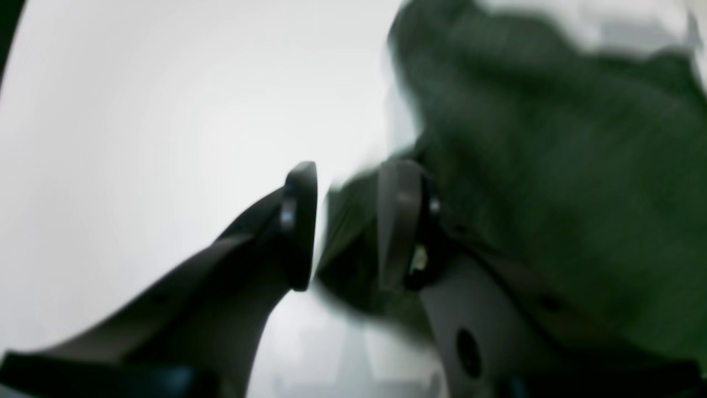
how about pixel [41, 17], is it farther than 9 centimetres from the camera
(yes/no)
yes
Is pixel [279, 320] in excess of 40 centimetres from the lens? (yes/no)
no
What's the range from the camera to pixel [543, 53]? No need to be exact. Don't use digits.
eighteen centimetres
